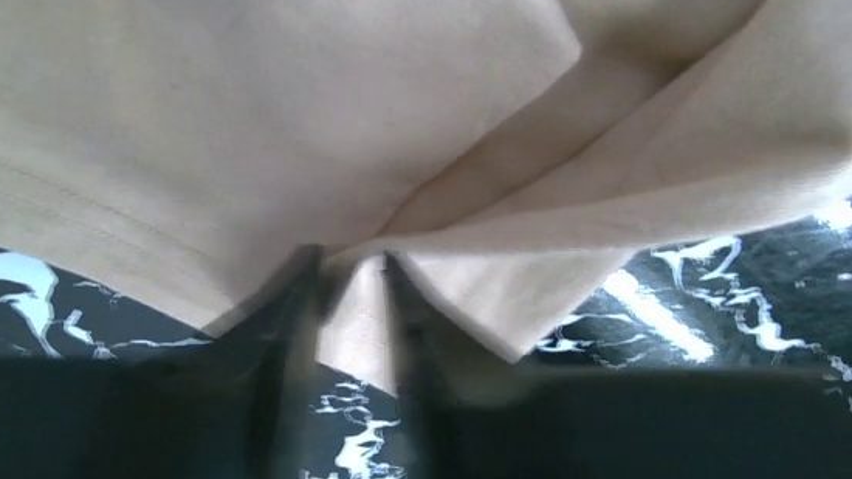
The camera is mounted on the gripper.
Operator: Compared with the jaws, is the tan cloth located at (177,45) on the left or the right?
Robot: left
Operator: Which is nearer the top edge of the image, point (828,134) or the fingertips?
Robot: point (828,134)
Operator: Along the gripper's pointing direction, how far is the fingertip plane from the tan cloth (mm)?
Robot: 32 mm
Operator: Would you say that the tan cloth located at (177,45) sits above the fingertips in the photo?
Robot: yes
